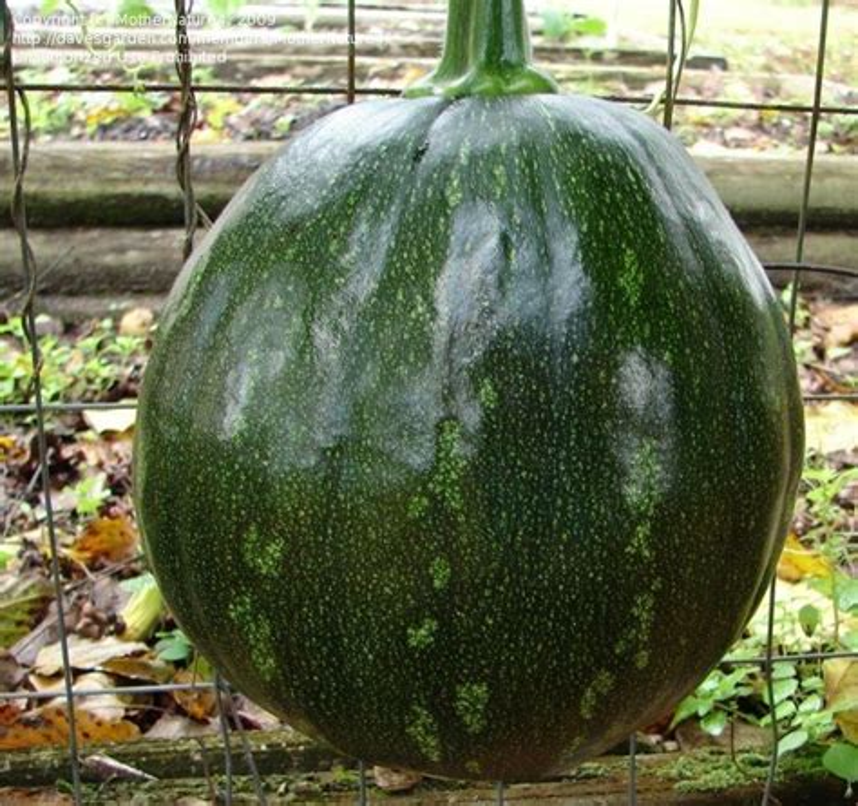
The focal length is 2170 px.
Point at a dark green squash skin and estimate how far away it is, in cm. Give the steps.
Pixel: (467, 433)
Edges: (359, 754), (581, 102)
Size in pixels = sqrt((581 - 359)^2 + (754 - 102)^2) = 689 px
Physical size: about 21.7 cm
Depth = focal length * physical size / size in pixels = 2170 * 21.7 / 689 = 68.3 cm
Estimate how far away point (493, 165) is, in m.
0.69
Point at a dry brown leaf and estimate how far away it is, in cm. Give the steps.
Pixel: (85, 654)
Edges: (33, 665), (145, 645)
Size in pixels = sqrt((145 - 33)^2 + (665 - 645)^2) = 114 px
Physical size: about 5.8 cm
Depth = focal length * physical size / size in pixels = 2170 * 5.8 / 114 = 110.4 cm
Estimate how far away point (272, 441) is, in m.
0.68
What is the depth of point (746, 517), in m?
0.70
